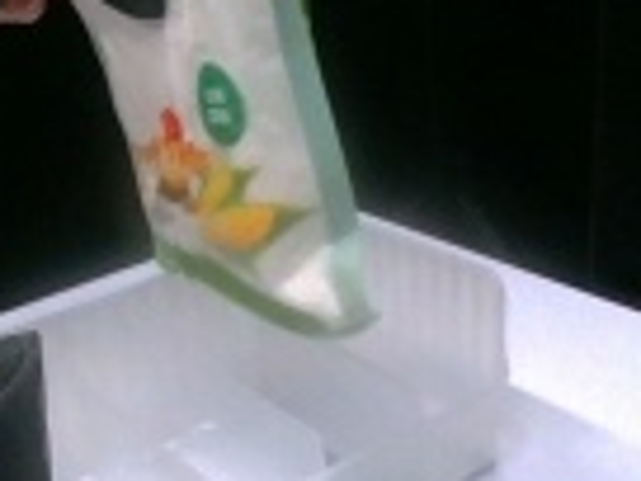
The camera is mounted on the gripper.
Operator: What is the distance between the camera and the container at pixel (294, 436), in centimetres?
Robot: 52.2
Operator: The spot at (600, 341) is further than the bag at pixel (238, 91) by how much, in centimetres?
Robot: 28.5
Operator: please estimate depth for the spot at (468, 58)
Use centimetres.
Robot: 171.7
